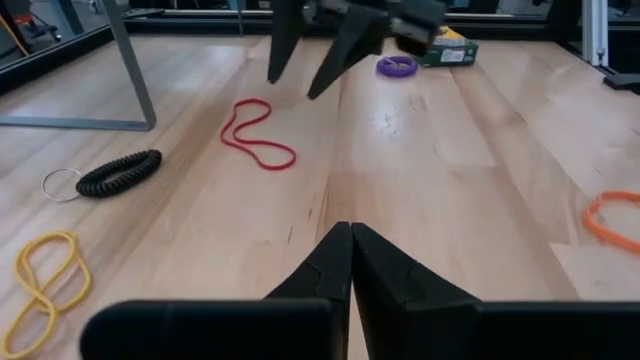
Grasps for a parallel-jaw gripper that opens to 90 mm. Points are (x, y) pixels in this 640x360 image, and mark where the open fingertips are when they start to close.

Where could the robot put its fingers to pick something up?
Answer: [[103, 161], [146, 193]]

